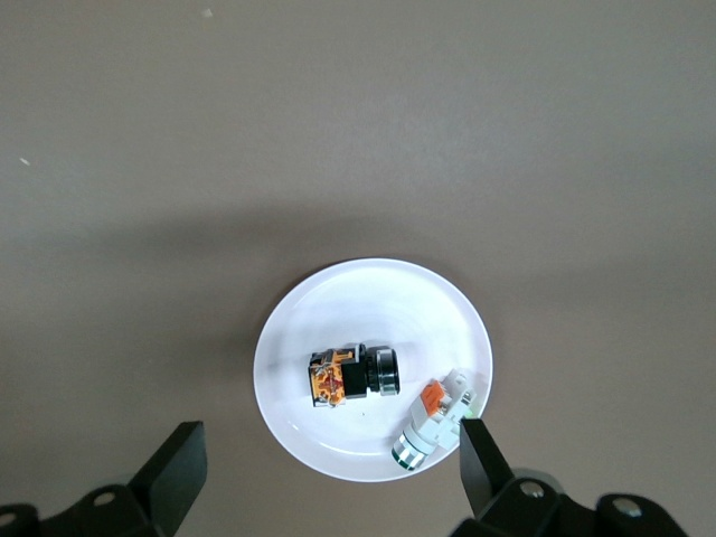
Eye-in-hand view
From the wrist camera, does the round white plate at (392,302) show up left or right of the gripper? Confirmed: right.
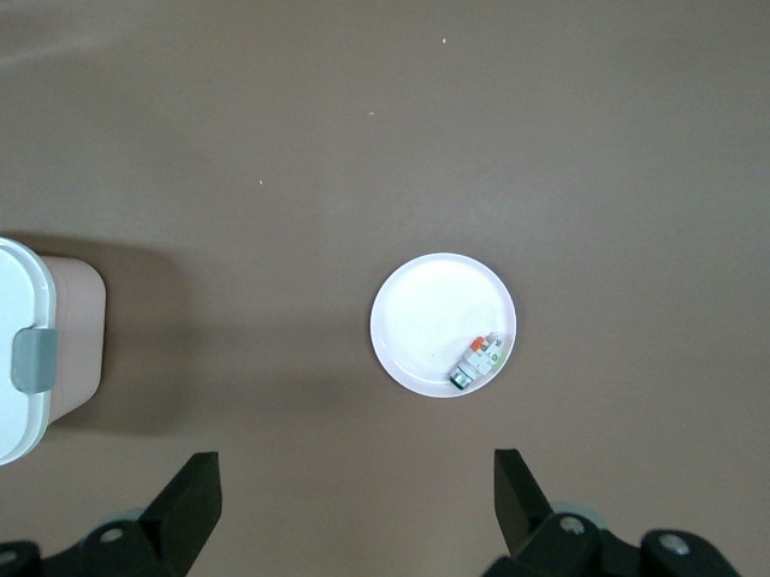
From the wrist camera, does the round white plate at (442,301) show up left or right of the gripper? Confirmed: right.
